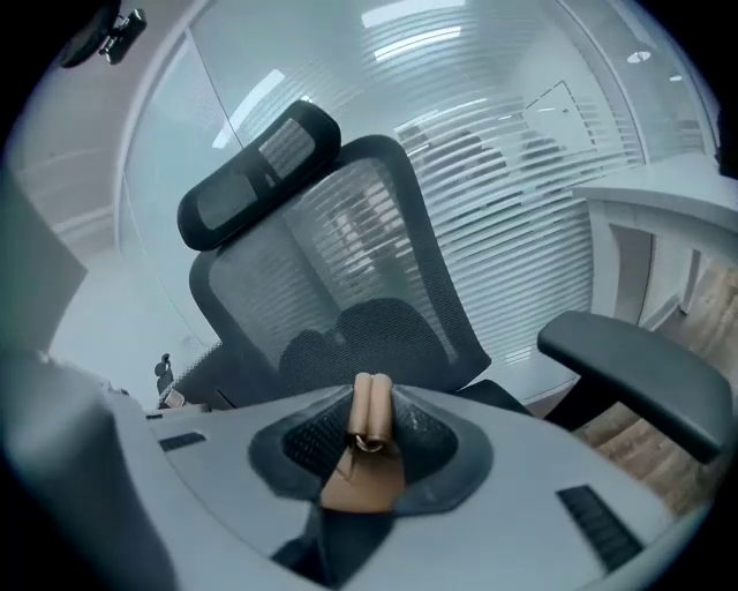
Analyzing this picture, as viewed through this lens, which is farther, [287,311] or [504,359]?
[504,359]

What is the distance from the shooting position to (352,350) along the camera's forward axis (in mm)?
299

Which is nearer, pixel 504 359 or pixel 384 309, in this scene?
pixel 384 309

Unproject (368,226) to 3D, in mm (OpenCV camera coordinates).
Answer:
(-4, -121, 288)

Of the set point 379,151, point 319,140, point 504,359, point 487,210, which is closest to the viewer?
point 319,140

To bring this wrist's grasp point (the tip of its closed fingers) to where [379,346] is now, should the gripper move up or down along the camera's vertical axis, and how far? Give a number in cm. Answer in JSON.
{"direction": "down", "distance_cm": 3.4}

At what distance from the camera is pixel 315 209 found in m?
0.291

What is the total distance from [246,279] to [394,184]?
34.0 centimetres

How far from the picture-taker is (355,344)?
0.978 ft

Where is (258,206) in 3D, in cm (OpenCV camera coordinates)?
(-21.8, -17.7, 28.4)

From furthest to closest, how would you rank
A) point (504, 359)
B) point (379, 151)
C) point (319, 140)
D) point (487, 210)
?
point (504, 359), point (487, 210), point (379, 151), point (319, 140)

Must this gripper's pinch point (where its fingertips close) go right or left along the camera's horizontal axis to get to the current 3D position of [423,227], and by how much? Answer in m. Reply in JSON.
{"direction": "right", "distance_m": 0.096}

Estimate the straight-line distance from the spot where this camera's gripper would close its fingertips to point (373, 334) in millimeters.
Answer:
190

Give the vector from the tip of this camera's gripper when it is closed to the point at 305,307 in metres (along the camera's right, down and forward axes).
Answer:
(-0.113, -0.033, 0.200)

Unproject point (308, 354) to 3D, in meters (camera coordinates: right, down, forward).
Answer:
(-0.116, 0.108, 0.304)

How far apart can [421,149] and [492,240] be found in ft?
0.777

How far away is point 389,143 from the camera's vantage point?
254 mm

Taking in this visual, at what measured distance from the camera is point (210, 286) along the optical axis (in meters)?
0.311

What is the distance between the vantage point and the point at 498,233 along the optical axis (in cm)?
30.9

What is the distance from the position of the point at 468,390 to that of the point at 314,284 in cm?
40.2

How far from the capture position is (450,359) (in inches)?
11.63

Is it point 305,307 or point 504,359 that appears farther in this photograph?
point 504,359

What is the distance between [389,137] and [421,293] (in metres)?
0.293

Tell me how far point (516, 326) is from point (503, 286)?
11.8cm

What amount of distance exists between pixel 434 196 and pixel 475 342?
291 mm

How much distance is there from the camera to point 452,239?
1.110 ft

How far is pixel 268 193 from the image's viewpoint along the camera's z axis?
0.277 m
